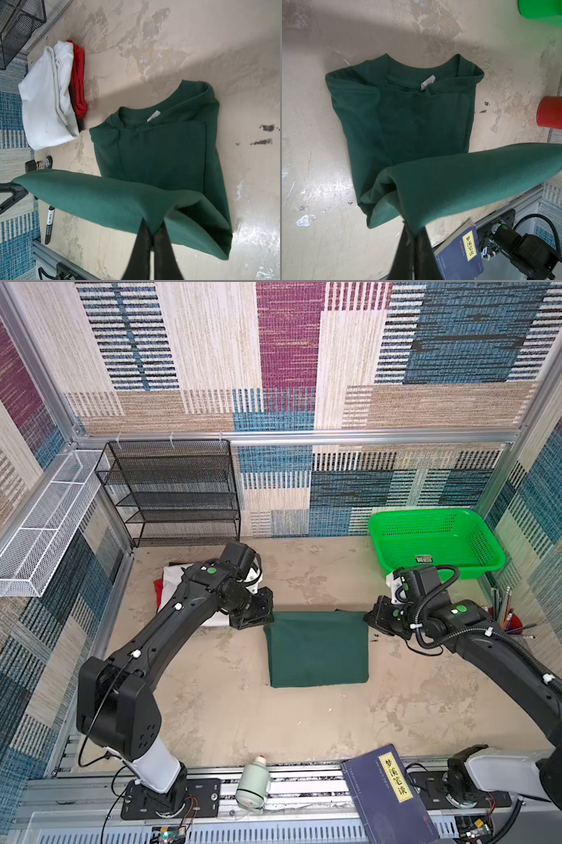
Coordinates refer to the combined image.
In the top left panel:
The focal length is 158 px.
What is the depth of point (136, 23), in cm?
31.4
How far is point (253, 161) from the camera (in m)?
0.209
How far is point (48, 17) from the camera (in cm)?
50.8
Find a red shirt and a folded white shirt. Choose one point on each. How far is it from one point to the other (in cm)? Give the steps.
Red shirt: at (77, 80), depth ≈ 40.8 cm
Folded white shirt: at (45, 109), depth ≈ 38.7 cm
Difference in the image plane ≈ 10.2 cm
Depth difference = 40.8 - 38.7 = 2.1 cm
Distance = √(difference in the image plane² + depth difference²) = √(10.2² + 2.1²) = 10.4 cm
